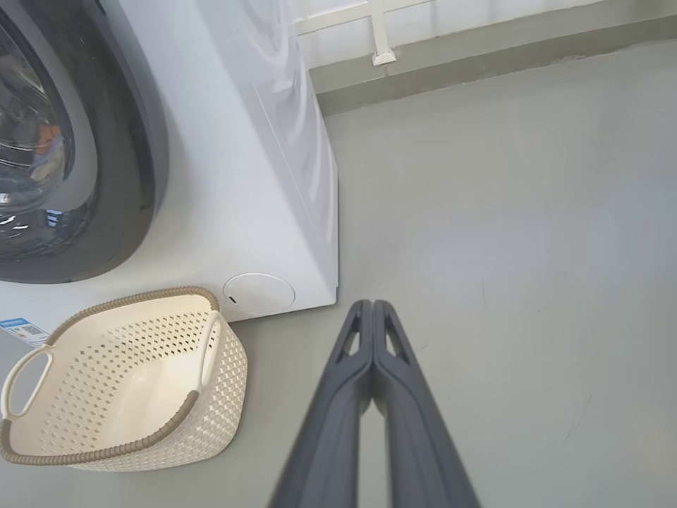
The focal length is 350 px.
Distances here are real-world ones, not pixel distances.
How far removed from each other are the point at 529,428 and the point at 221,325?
1.241 feet

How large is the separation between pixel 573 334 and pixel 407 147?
535mm

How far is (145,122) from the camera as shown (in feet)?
0.981

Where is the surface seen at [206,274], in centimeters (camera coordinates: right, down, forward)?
(-17.9, 2.8, 48.6)

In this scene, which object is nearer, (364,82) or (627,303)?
(627,303)

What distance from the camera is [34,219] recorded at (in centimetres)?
39.3

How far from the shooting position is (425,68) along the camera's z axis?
0.887 m

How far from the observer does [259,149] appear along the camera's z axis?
35.0cm

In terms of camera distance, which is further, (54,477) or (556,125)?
(556,125)

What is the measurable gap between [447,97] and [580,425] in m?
0.839

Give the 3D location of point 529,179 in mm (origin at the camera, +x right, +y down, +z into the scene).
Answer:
(354, -139, 614)

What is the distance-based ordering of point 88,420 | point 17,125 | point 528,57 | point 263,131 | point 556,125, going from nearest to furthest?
point 263,131 → point 17,125 → point 88,420 → point 556,125 → point 528,57

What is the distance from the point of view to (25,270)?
1.399 ft

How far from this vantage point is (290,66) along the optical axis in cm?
51.0

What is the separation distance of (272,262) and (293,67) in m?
0.303

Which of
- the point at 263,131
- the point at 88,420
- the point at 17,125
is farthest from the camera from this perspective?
the point at 88,420

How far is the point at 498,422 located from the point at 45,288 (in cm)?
62.3

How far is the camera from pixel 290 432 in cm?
43.7

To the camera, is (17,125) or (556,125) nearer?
(17,125)

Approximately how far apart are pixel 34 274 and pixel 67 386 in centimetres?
18.3

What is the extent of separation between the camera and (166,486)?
443mm

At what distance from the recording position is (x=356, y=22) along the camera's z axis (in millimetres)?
916

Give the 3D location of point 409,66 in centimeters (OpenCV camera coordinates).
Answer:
(19.1, -50.3, 90.5)
